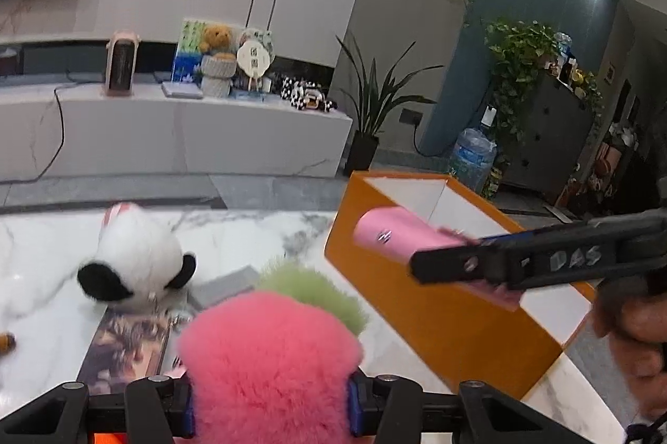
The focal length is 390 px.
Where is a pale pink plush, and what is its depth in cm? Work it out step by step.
Pixel: (269, 362)
Edge pixels: (192, 388), (348, 377)
Size in pixels = √((348 − 192)² + (388 − 377)²) = 156 px
Actual size ≈ 4.7 cm
Distance from the camera = focal length × actual size ÷ size in pixels = 390 × 4.7 ÷ 156 = 11.8 cm
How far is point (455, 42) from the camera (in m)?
1.834
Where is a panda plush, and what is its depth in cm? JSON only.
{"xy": [140, 262], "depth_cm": 31.9}
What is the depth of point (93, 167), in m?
1.319
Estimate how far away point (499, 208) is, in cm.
219.1
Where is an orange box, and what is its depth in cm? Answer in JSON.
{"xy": [465, 339], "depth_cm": 33.5}
